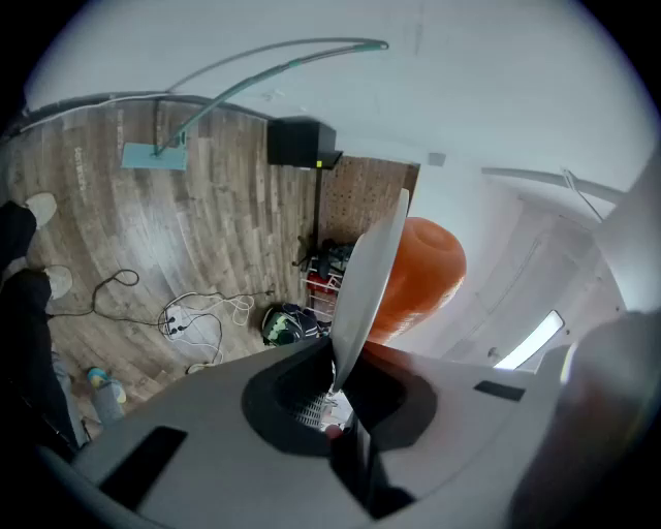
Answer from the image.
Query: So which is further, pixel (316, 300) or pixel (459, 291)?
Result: pixel (316, 300)
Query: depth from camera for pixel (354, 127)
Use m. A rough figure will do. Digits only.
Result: 1.1
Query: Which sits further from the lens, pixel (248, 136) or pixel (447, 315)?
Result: pixel (447, 315)
